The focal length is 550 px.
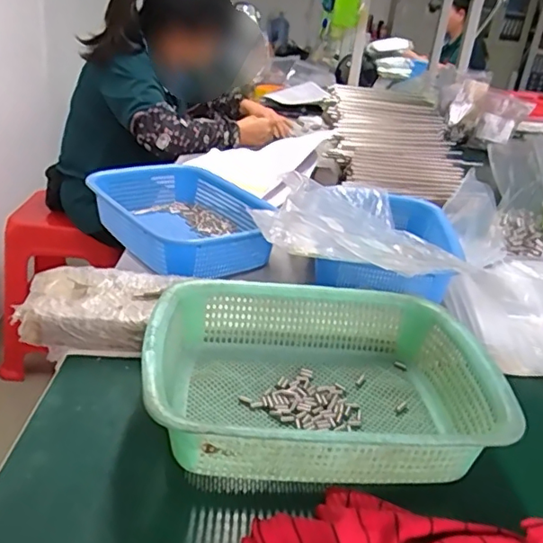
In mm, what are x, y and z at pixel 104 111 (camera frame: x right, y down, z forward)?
(-376, -360, 1234)

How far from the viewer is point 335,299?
584 mm

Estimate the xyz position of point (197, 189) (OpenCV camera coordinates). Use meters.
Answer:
(-0.125, -0.139, 0.924)

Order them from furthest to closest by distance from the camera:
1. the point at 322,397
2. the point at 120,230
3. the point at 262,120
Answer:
1. the point at 262,120
2. the point at 120,230
3. the point at 322,397

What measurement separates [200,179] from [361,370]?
48.0 cm

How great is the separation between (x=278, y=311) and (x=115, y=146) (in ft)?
2.77

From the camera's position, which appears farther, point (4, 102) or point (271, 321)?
point (4, 102)

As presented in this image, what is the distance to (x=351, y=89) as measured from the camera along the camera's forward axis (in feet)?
4.82

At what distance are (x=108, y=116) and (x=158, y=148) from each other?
14.7 cm

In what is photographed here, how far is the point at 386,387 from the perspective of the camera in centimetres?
55.5

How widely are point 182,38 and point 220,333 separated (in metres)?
0.88

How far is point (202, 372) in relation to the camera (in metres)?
0.54

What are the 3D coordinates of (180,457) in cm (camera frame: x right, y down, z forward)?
(-6.9, 14.1, 41.7)

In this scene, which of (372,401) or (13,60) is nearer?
(372,401)

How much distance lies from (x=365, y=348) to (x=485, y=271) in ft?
1.07

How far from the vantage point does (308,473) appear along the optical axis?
418 mm

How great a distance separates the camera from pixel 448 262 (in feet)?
2.21

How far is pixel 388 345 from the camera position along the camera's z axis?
0.59m

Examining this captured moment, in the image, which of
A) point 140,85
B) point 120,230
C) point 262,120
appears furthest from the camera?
point 262,120

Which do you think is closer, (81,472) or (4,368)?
(81,472)

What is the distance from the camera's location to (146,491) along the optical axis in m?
0.43

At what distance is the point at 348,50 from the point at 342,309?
1383mm

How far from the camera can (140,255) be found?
74.9 cm
